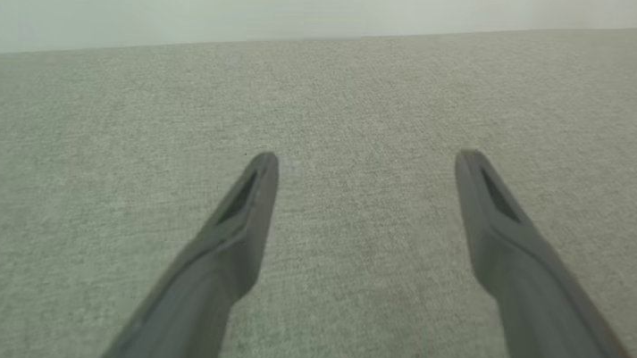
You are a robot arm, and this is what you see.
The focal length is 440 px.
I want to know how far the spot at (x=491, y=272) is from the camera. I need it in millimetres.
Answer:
Estimated at 81 millimetres.
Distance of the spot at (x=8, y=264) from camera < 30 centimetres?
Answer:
yes
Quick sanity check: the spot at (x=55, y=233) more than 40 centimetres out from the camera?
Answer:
no
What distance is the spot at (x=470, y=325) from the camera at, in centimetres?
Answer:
Depth: 13.0 centimetres.
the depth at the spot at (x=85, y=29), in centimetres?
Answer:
45.4 centimetres.
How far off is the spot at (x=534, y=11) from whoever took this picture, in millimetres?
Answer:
Estimated at 559 millimetres.
